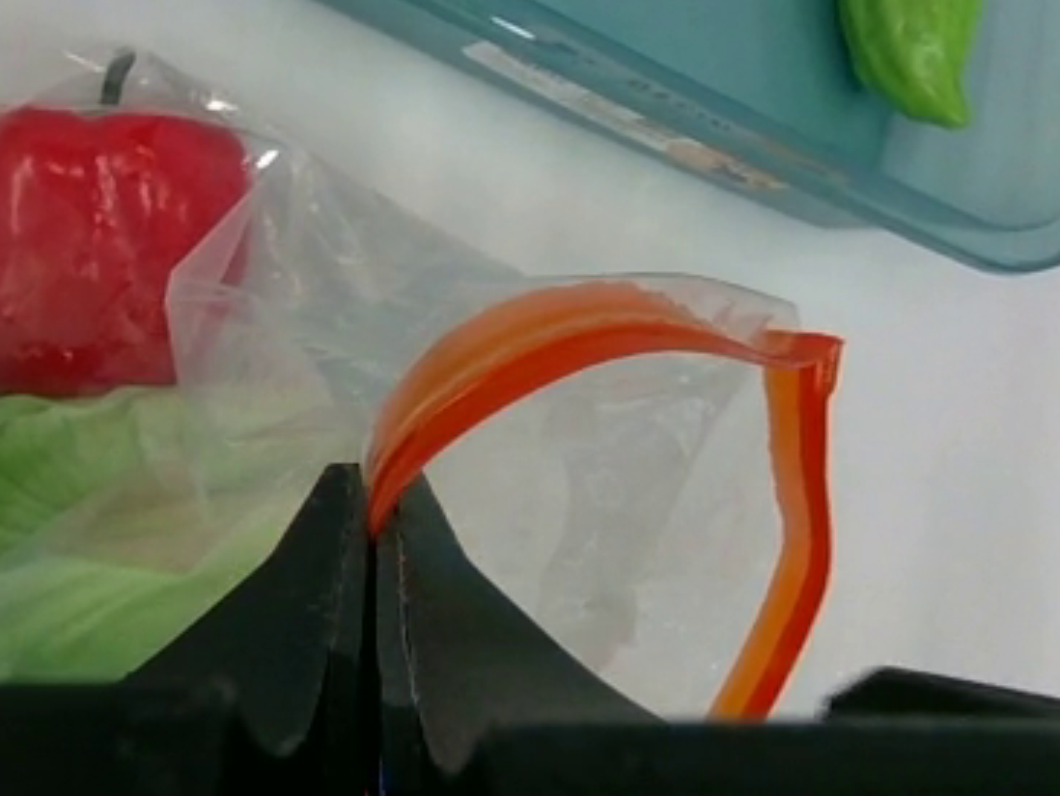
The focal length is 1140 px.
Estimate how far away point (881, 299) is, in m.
0.448
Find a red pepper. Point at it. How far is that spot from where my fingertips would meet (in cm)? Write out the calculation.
Where the fingertips would meet: pixel (372, 495), depth ≈ 14.9 cm
Red pepper: pixel (76, 209), depth ≈ 27.6 cm
Forward = object depth - fingertip depth = 27.6 - 14.9 = 12.7 cm
Right of the fingertips ≈ -7.1 cm
Down from the fingertips ≈ -5.3 cm
Straight-line distance = sqrt(forward^2 + right^2 + down^2) = sqrt(12.7^2 + (-7.1)^2 + (-5.3)^2) = 15.5 cm
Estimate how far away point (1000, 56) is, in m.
0.436
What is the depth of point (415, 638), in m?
0.089
